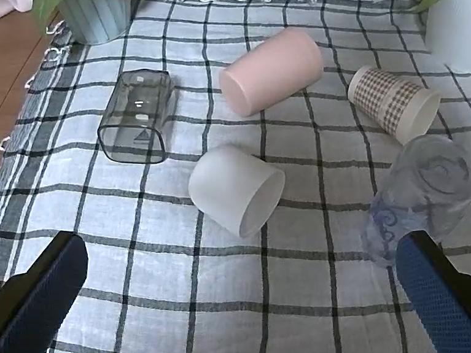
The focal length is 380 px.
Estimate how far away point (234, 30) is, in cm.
55.6
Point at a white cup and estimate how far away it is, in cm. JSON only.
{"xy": [237, 190], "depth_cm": 30.0}
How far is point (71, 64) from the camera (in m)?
0.502
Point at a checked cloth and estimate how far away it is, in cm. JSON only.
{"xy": [246, 300], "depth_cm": 29.6}
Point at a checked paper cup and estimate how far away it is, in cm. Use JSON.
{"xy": [393, 104], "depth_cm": 38.5}
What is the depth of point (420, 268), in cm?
8.9
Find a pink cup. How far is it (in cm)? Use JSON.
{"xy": [271, 81], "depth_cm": 41.2}
